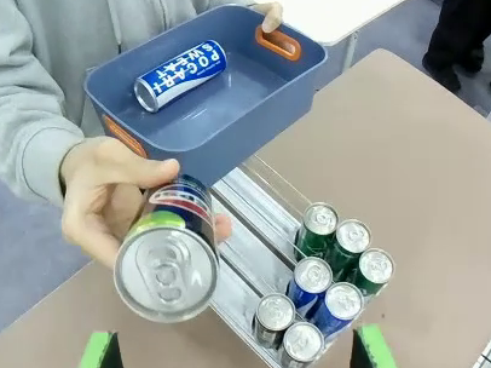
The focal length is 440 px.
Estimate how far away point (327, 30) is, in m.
1.064
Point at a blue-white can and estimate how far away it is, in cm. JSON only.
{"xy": [182, 74], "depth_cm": 56.7}
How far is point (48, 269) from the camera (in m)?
1.632
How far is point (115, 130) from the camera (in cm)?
50.6
